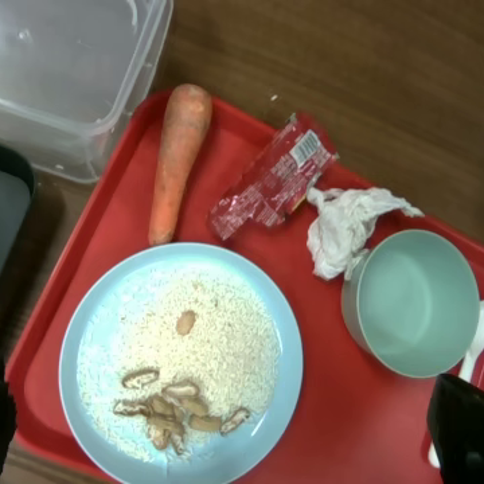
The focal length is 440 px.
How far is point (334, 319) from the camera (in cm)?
38.4
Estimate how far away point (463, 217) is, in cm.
43.7
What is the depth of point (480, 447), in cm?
7.7
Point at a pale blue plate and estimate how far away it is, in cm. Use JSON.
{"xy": [234, 452], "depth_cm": 33.9}
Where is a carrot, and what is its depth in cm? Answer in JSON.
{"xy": [188, 105], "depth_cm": 33.0}
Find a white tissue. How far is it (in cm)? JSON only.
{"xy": [350, 209], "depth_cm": 36.5}
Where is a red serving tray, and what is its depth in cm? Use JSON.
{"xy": [356, 437], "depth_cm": 37.6}
